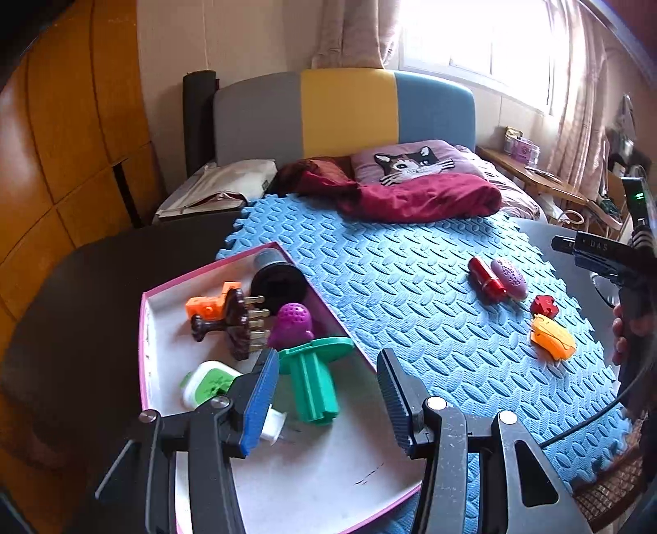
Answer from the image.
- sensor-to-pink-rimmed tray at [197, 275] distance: 27.7 cm
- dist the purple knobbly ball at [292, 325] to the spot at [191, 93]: 120.2 cm
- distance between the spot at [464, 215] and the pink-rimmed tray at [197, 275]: 44.9 cm
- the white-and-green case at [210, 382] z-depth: 15.5 cm
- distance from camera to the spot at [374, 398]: 19.1 cm
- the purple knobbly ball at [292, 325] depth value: 20.3 cm
